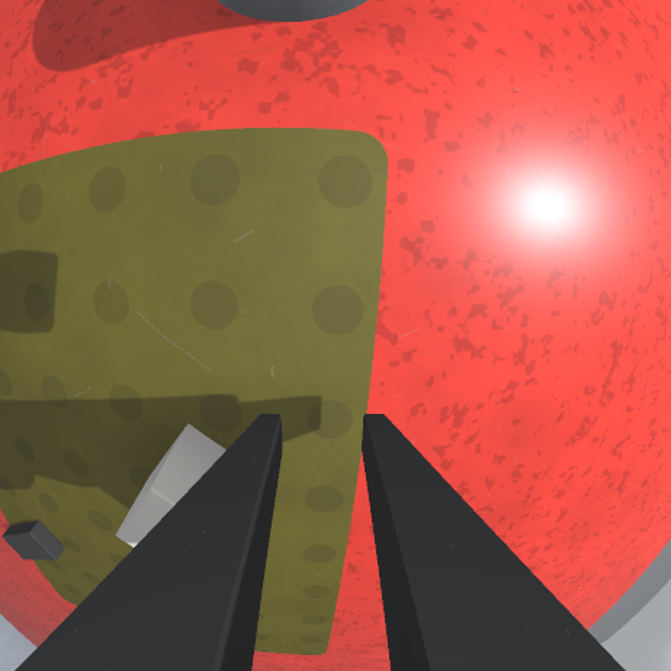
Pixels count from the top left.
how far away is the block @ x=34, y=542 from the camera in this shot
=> Approx. 0.162 m.
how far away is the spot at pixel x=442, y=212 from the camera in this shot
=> Approx. 0.124 m.
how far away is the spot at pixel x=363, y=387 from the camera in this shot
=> Approx. 0.144 m.
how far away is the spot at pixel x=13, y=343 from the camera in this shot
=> Approx. 0.130 m.
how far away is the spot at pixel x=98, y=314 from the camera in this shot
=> Approx. 0.129 m.
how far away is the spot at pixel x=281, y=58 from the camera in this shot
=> Approx. 0.102 m.
